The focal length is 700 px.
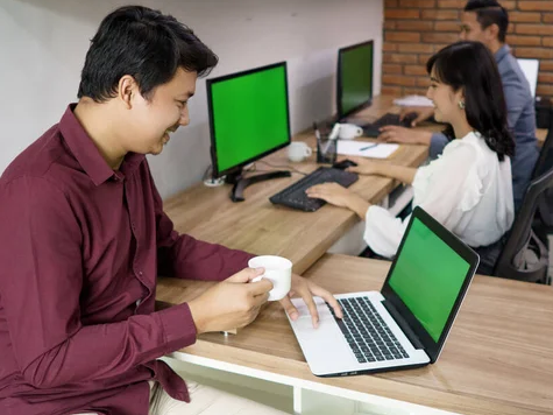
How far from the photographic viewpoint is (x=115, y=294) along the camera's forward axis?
1.50 metres

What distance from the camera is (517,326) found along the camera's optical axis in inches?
62.5

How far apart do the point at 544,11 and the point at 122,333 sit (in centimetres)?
361

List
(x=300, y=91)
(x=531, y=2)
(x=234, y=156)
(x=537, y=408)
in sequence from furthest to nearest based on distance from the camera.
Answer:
1. (x=531, y=2)
2. (x=300, y=91)
3. (x=234, y=156)
4. (x=537, y=408)

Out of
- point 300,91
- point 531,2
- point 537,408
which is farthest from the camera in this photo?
point 531,2

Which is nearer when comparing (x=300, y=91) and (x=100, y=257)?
(x=100, y=257)

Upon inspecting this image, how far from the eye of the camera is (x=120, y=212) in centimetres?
147

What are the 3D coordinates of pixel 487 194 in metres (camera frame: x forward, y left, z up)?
(2.21, -0.67, 0.04)

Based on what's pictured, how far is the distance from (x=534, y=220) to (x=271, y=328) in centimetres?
149

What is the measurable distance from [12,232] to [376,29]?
3.61 meters

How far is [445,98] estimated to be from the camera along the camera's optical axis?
7.48ft

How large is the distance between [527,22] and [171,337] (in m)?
3.53

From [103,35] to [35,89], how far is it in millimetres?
588

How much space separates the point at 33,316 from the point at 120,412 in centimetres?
34

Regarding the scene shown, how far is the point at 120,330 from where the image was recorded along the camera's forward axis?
1334mm

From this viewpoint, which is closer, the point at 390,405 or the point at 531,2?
the point at 390,405

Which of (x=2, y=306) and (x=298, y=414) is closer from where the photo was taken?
(x=2, y=306)

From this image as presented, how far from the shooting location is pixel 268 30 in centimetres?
310

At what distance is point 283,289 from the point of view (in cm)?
149

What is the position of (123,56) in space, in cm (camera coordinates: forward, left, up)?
(135, 29, 29)

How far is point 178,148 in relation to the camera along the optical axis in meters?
2.58

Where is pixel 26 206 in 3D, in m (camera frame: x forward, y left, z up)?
(1.27, 0.45, 0.00)

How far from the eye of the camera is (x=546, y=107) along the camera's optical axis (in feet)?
12.8
